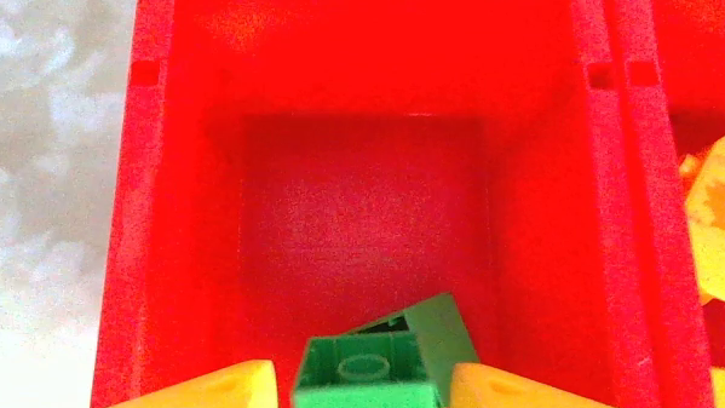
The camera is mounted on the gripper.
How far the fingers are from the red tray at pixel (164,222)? I'd put it at 2.4 in.
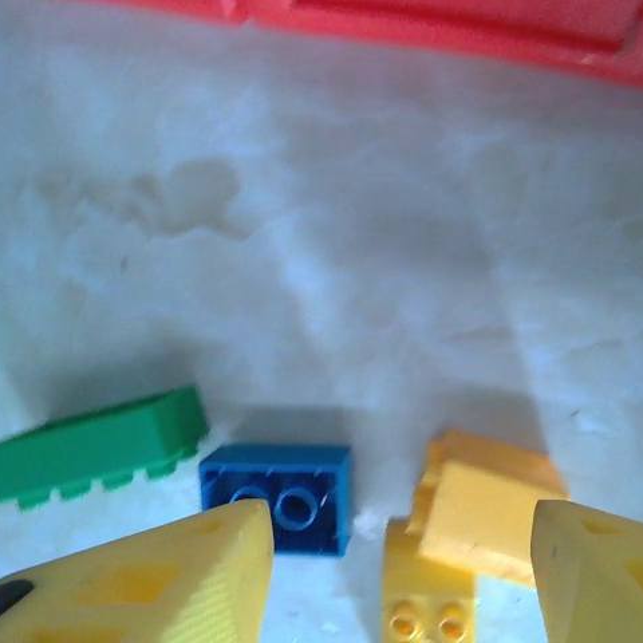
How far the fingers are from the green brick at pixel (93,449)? I'd put it at 4.8 in.
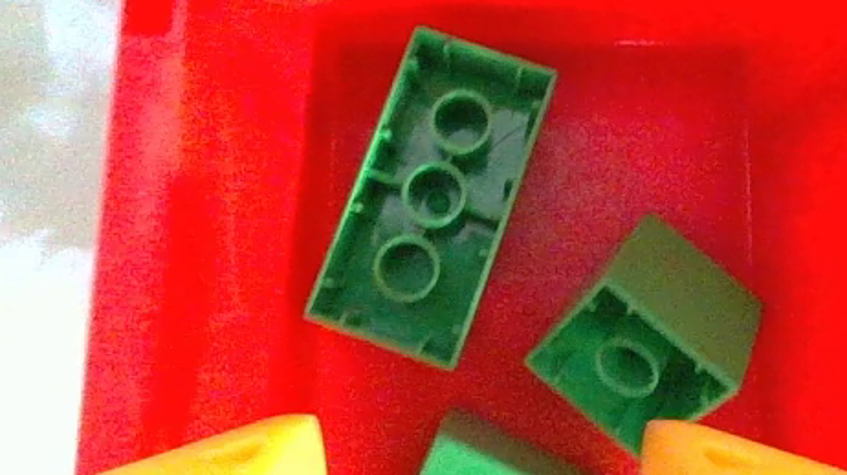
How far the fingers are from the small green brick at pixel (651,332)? I'd put it at 2.2 in.
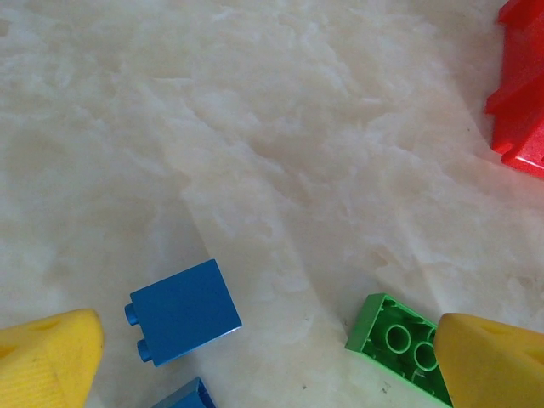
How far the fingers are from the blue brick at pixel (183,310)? I'd put it at 2.3 in.
